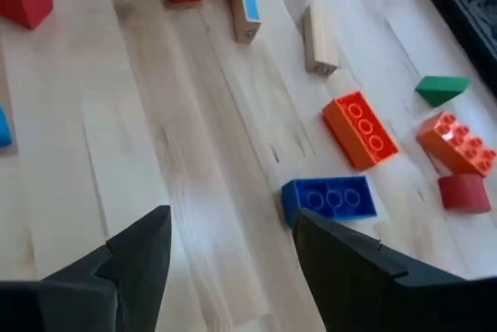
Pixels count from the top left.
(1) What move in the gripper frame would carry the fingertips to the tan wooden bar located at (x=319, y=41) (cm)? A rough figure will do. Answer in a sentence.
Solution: It's 9cm to the right, 7cm up and 21cm forward in the gripper's frame.
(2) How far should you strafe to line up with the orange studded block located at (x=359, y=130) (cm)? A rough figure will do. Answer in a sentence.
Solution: The arm's lateral step to align the jaws with the orange studded block located at (x=359, y=130) is 11cm to the right.
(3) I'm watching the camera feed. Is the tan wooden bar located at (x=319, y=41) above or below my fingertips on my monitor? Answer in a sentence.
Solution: The tan wooden bar located at (x=319, y=41) appears above the fingertips in the photo.
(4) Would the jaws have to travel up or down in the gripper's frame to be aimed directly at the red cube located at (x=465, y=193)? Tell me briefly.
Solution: It's down in the gripper's frame.
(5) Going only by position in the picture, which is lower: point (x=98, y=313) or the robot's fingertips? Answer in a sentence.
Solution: In the picture, point (x=98, y=313) appears lower than the robot's fingertips.
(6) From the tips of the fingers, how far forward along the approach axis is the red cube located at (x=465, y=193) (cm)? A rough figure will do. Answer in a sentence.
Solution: The red cube located at (x=465, y=193) lies ahead of the gripper tips, along the gripper axis, by 14cm.
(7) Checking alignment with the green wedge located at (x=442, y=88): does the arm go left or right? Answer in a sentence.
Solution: To bring the tool in line with the green wedge located at (x=442, y=88), nudge it right.
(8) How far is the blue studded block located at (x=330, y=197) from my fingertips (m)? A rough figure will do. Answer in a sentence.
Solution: The distance from the fingertips to the blue studded block located at (x=330, y=197) is 0.13m.
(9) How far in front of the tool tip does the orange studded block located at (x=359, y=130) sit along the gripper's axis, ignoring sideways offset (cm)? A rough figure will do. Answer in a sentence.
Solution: In the pointing direction, the distance still to close between the jaws and the orange studded block located at (x=359, y=130) is 15cm.
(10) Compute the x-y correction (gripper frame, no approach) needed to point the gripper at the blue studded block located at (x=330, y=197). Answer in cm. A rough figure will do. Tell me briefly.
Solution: Shift 8cm to the right and 4cm down.
